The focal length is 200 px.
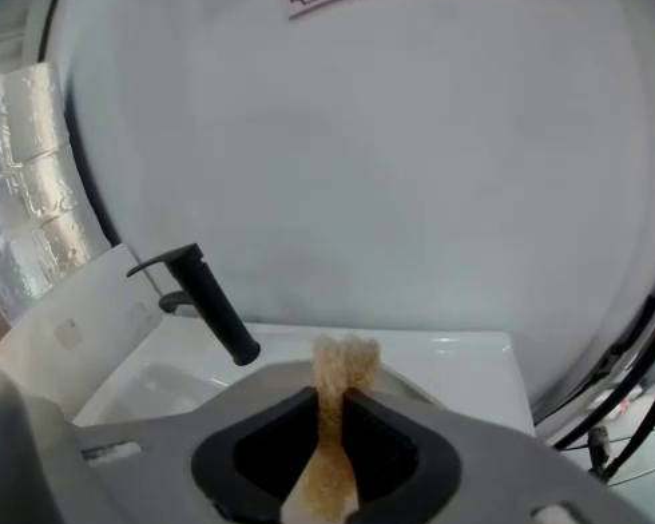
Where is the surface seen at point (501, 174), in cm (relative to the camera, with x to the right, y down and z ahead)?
(14.6, -7.9, 13.4)

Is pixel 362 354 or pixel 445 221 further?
pixel 445 221

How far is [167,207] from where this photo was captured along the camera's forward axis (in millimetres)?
302

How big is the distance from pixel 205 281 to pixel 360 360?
0.200 meters

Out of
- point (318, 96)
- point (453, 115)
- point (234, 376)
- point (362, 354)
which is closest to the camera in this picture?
point (362, 354)

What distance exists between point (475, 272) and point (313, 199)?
185 mm

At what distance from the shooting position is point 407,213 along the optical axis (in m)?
0.184

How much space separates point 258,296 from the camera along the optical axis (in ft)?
1.043

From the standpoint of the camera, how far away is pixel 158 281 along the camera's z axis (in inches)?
17.60

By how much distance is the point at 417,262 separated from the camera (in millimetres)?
201

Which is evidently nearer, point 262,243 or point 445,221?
point 445,221

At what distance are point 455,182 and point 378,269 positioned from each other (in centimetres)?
11.7

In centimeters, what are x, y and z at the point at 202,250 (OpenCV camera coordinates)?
(-21.4, -2.3, 31.8)

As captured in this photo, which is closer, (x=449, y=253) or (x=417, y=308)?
(x=449, y=253)

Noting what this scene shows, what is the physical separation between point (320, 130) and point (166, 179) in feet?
0.889

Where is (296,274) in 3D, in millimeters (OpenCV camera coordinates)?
(-42, 17, 270)

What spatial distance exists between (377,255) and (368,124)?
0.129m

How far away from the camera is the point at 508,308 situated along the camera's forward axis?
17.6cm

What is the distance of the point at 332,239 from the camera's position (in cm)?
22.8

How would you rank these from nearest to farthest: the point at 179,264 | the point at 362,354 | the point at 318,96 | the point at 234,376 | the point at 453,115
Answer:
the point at 362,354 < the point at 453,115 < the point at 318,96 < the point at 179,264 < the point at 234,376

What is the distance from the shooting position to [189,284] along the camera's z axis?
20.8 cm

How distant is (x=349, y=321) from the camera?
272 mm

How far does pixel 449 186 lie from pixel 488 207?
0.041 m
